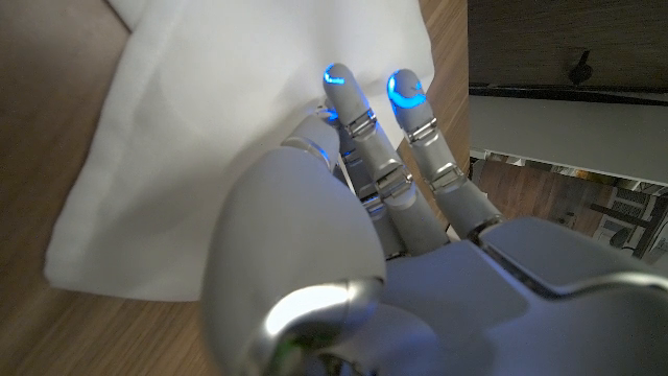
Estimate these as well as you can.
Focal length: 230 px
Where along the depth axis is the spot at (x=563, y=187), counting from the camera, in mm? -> Roughly 611 mm from the viewpoint.
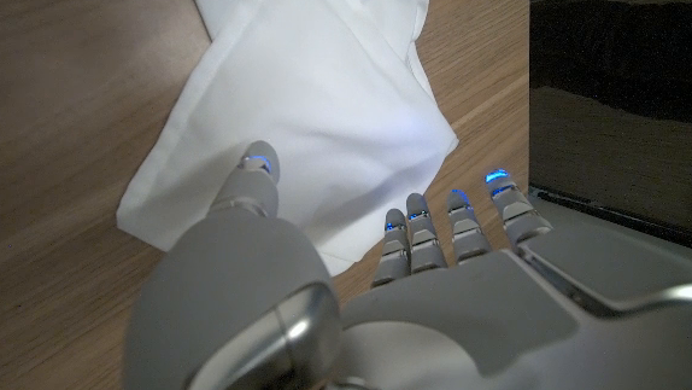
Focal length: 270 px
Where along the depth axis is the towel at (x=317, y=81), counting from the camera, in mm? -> Roughly 196 mm from the viewpoint.
